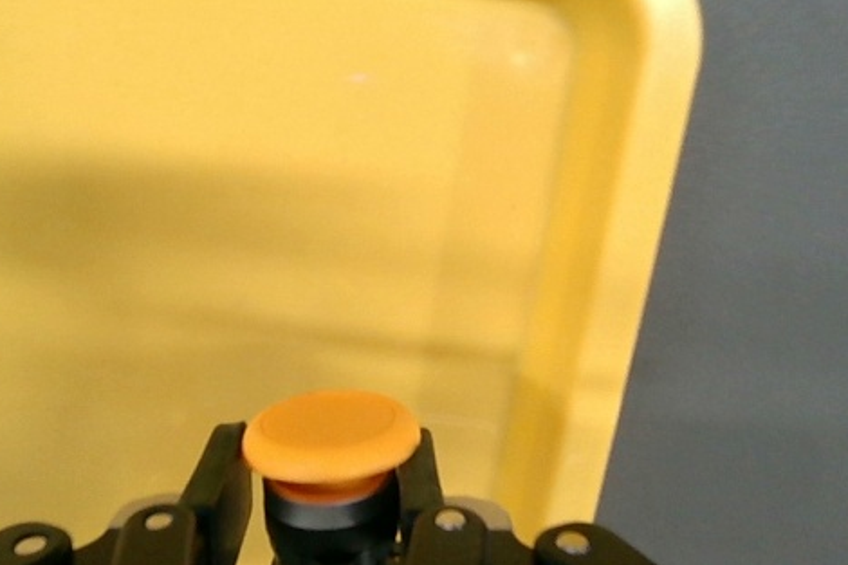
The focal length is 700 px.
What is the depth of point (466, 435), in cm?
23.7
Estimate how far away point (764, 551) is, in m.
0.25
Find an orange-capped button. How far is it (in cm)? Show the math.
Location: (332, 448)
Endpoints: (242, 442), (419, 442)
Size in pixels = 419 - 242 = 177 px
Physical size ~ 3.6 cm
Depth = focal length * physical size / size in pixels = 700 * 3.6 / 177 = 14.2 cm
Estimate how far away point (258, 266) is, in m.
0.22
